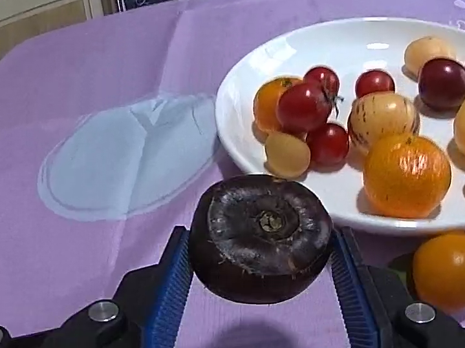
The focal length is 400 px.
Is the small red cherry tomato located at column 327, row 143 narrow enough for a parallel gripper with a 6 centimetres stroke?
A. No B. Yes
Answer: B.
does moving the white plate located at column 352, row 46 to the small red cherry tomato located at column 327, row 143 mean bringing it closer to the camera or farther from the camera?
A. closer B. farther
Answer: A.
Compared to the white plate located at column 352, row 46, is the small red cherry tomato located at column 327, row 143 down or up on screen?
A. down B. up
Answer: A.
